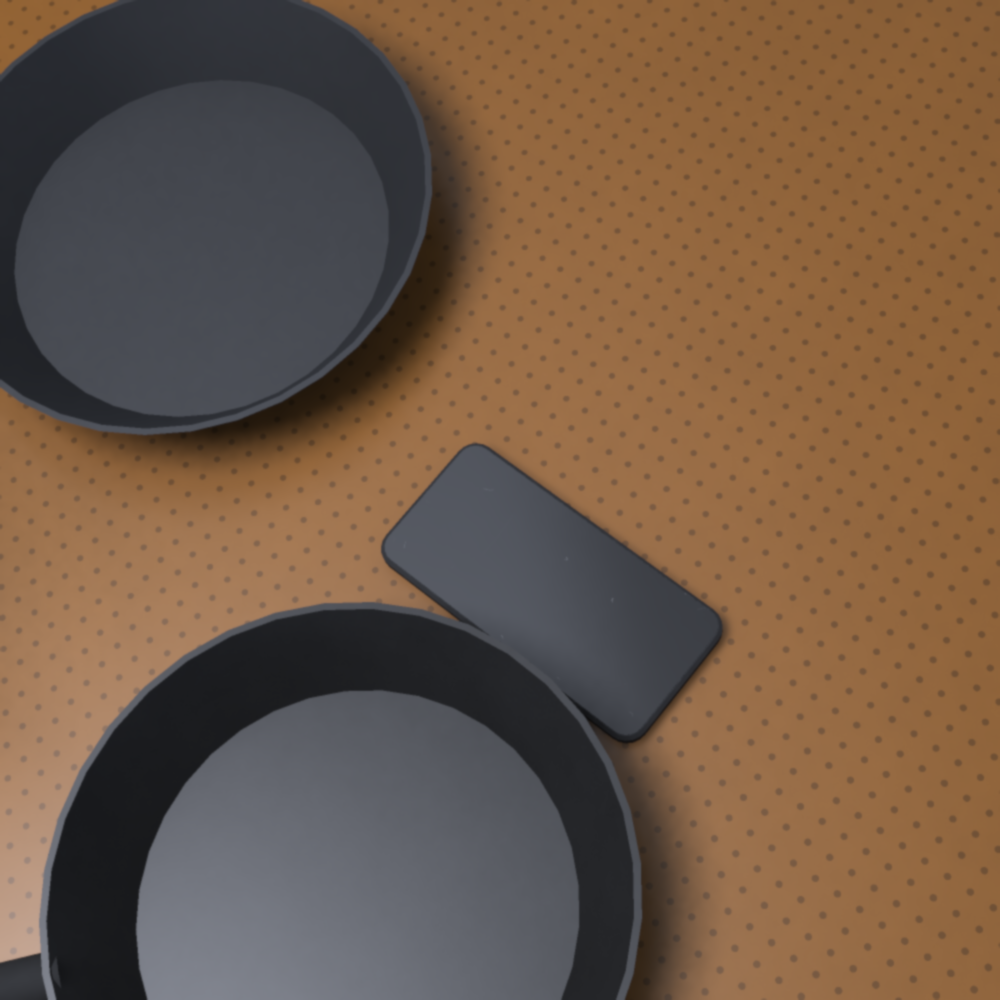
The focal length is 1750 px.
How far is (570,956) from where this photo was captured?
70.8cm

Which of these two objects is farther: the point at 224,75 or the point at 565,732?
the point at 224,75

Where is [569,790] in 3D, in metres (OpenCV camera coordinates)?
(0.029, 0.119, 0.719)

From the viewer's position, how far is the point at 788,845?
2.356 feet

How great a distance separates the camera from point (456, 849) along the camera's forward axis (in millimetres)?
728

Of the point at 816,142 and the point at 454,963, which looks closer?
the point at 454,963

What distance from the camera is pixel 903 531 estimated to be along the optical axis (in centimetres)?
76.2

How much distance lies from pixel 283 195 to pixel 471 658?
0.267 metres

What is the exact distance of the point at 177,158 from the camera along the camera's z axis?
869mm

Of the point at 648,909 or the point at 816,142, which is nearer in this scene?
the point at 648,909

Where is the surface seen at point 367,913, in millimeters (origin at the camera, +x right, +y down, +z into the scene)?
(-55, 171, 723)

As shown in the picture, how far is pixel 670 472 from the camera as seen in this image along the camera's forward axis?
2.571 feet

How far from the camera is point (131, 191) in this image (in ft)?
2.838

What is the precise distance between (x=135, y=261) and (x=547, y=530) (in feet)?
0.818

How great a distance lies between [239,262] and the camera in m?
0.843

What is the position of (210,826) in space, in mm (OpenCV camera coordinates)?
(-123, 139, 743)

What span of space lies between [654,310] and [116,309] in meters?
0.258

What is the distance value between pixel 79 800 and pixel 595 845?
0.692 ft

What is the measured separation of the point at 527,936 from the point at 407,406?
248 millimetres

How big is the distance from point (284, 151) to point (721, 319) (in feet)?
0.766

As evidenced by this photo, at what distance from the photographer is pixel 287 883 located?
73.1 cm
